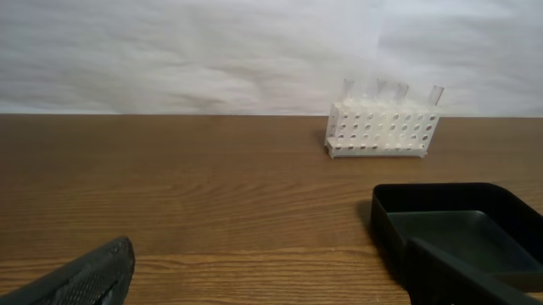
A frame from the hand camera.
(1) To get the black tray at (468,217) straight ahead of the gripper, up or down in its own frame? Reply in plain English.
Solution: In the gripper's frame, the vertical direction toward the black tray at (468,217) is down.
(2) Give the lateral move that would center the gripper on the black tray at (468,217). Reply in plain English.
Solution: 26.0 centimetres to the right to line up with the black tray.
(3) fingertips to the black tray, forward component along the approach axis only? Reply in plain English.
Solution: The black tray: 23.8 centimetres.
